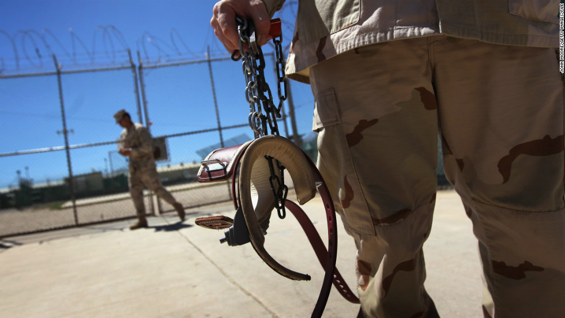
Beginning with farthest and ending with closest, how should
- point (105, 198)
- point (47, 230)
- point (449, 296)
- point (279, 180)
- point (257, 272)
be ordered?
point (105, 198), point (47, 230), point (257, 272), point (449, 296), point (279, 180)

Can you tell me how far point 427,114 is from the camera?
1.06 metres

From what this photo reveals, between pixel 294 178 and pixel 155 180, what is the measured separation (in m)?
4.72

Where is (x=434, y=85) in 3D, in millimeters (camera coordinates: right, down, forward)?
(453, -218, 1086)

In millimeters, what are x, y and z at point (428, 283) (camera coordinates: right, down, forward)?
(690, 588, 1733)

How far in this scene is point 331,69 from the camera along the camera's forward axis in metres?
1.08

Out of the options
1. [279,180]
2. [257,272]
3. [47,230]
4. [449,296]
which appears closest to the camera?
[279,180]

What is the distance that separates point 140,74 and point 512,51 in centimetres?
637

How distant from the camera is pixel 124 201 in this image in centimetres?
1352

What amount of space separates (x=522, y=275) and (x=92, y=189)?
1197 centimetres

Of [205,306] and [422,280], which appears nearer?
[422,280]

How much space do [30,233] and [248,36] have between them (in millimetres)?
6166

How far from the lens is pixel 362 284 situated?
1151 mm

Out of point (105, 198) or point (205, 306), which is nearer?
point (205, 306)

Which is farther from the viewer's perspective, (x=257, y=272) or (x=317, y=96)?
(x=257, y=272)

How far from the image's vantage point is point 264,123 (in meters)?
1.00

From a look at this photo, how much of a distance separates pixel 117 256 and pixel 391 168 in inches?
108

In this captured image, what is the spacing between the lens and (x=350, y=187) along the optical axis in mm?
1071

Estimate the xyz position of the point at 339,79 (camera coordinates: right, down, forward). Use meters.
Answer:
(0.17, -0.23, 1.07)

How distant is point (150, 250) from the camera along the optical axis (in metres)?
3.14

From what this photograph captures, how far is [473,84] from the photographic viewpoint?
3.37 feet

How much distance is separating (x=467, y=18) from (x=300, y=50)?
47 centimetres

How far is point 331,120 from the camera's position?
3.53 ft
